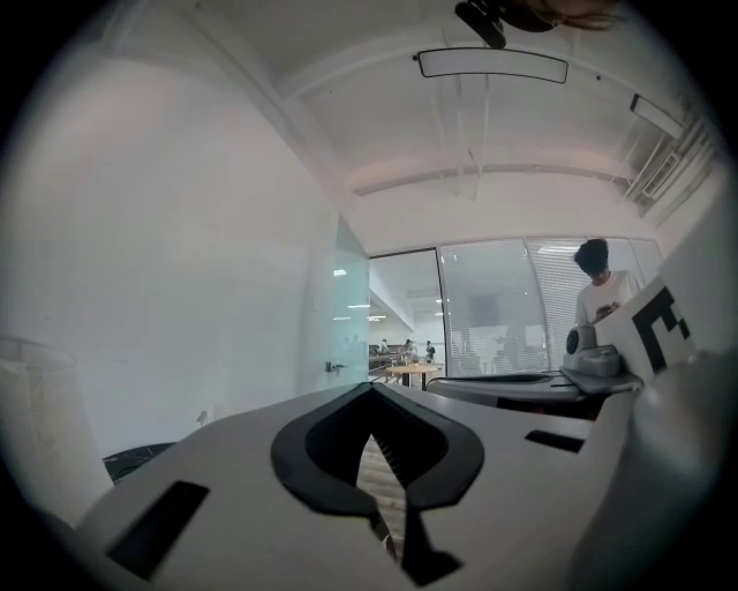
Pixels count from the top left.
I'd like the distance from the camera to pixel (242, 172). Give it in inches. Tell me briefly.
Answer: The camera is separated from pixel (242, 172) by 27.6 inches.
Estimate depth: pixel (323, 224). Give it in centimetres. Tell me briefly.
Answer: Pixel (323, 224) has a depth from the camera of 143.8 centimetres.
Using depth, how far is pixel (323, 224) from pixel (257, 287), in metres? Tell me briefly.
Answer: Pixel (323, 224) and pixel (257, 287) sit about 0.875 metres from each other.
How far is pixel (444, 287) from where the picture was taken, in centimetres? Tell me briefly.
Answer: The distance between the lens and pixel (444, 287) is 190.5 centimetres.
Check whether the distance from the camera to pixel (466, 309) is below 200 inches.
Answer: Yep
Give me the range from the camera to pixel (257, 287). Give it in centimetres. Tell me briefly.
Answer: Measured from the camera, pixel (257, 287) is 81.8 centimetres away.
